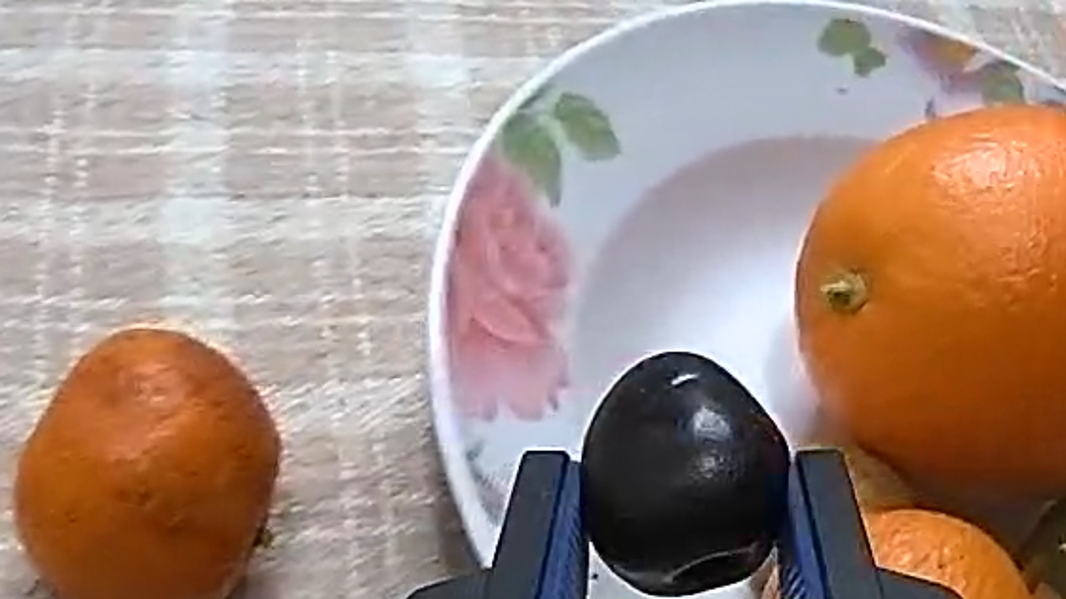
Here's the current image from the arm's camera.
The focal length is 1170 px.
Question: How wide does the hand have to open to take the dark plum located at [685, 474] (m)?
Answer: Looks like 0.021m.

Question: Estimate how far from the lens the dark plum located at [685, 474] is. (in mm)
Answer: Depth: 114mm.

